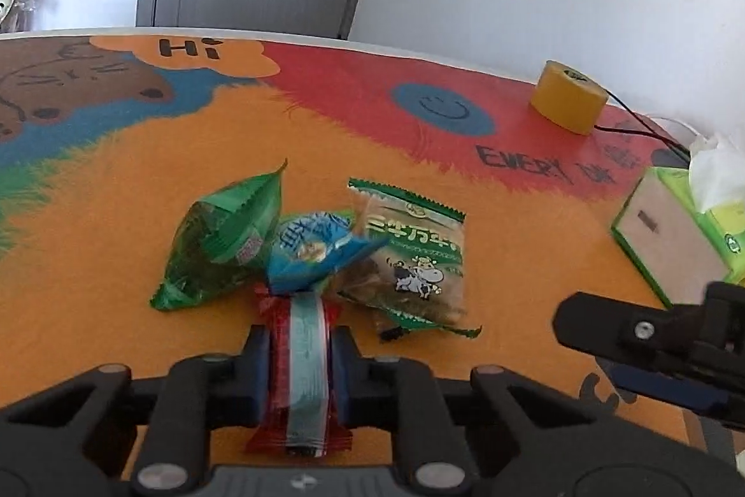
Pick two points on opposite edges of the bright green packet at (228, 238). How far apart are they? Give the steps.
Real size ≈ 3.3 cm
Edges: (181, 221), (267, 252)
Size in the image = √((267 − 181)² + (252 − 221)²) = 91 px
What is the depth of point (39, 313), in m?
0.162
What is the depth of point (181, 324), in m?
0.175
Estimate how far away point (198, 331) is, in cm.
17.5
